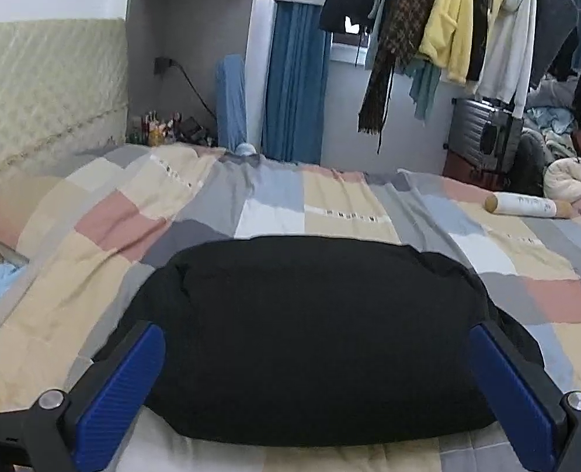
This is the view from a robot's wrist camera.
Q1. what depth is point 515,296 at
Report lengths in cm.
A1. 65.6 cm

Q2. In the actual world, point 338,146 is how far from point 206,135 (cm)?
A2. 117.3 cm

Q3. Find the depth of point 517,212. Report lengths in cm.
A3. 102.6 cm

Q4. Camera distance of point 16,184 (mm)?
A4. 676 mm

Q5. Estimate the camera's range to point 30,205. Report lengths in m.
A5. 0.638 m

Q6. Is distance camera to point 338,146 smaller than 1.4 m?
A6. nope

